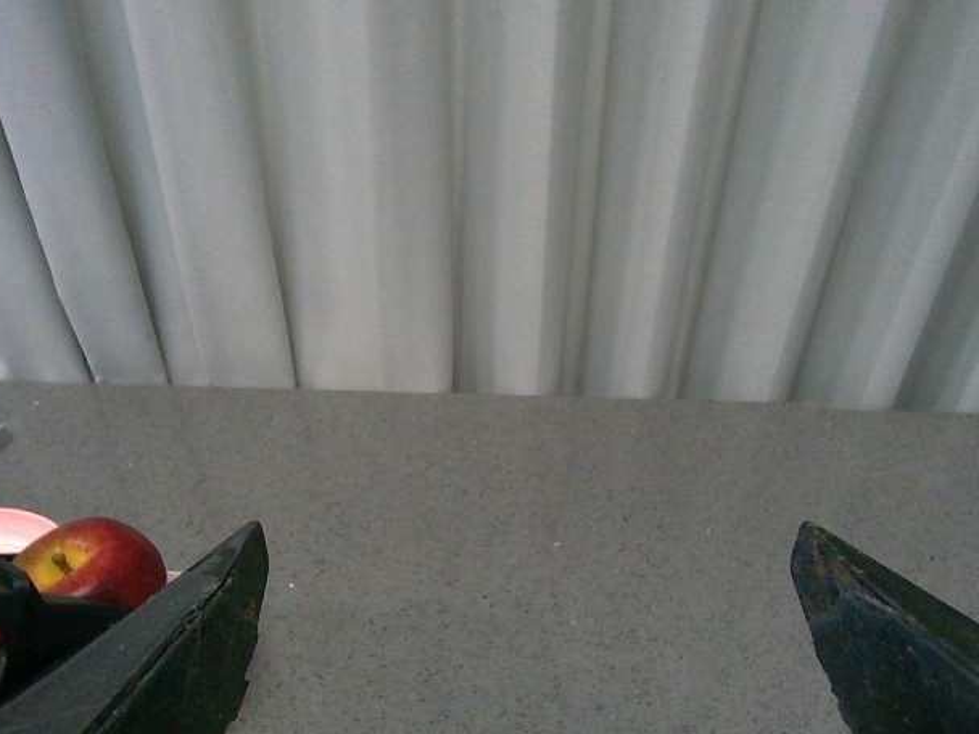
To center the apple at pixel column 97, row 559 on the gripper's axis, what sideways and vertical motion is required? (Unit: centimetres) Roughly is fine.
Left: 20cm, down: 17cm.

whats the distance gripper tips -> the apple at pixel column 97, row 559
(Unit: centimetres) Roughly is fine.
About 30cm.

